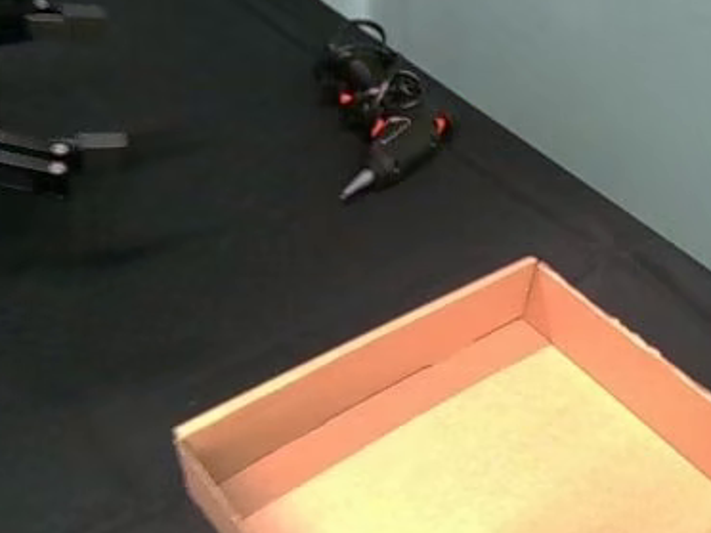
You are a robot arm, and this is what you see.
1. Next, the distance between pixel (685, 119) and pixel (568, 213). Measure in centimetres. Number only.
33.3
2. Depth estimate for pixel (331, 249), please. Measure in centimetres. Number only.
44.6
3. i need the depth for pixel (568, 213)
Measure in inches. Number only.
19.1
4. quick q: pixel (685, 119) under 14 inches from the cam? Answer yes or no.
no
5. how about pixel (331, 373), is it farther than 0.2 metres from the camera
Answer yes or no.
yes
